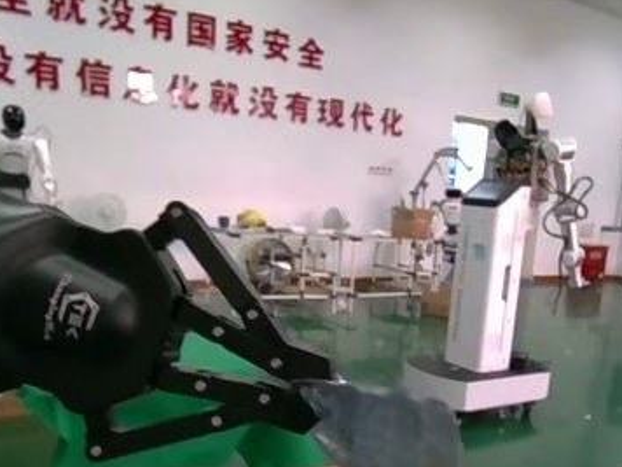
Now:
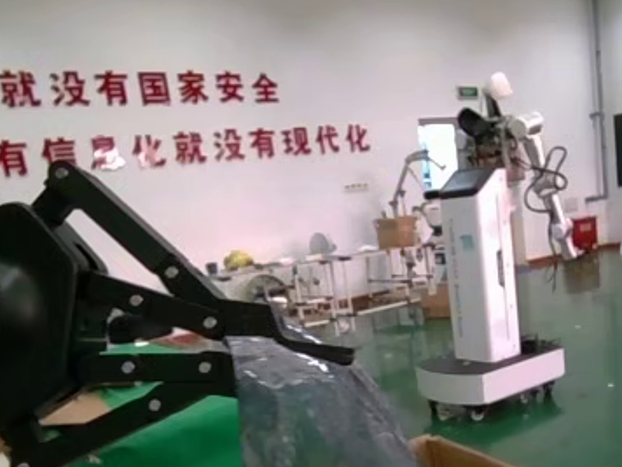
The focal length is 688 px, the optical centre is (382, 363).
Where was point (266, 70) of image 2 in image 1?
[315, 36]
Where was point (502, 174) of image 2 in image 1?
[526, 192]
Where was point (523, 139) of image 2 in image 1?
[554, 162]
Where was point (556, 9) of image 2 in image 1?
[612, 35]
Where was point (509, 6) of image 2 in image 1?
[567, 22]
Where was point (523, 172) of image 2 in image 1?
[547, 194]
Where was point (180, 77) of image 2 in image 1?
[230, 25]
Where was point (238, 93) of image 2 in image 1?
[283, 53]
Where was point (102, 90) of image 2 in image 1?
[149, 21]
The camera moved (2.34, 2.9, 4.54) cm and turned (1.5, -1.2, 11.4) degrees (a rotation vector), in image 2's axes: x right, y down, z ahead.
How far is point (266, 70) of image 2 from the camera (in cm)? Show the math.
Match in image 1: (315, 36)
Lens distortion: small
With the camera's turn undone = (315, 36) rotated by (-1.5, 1.2, -11.4) degrees = (270, 76)
Parallax in y = 76 − 70 = 6 px, too small to triangulate
Depth by eye ≈ 589.5 cm
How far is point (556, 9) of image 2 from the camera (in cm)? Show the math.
Match in image 1: (612, 35)
Lens distortion: small
With the camera's turn undone = (612, 35) rotated by (-1.5, 1.2, -11.4) degrees = (558, 15)
Parallax in y = 15 − 9 = 6 px, too small to triangulate
Depth by eye ≈ 707.6 cm
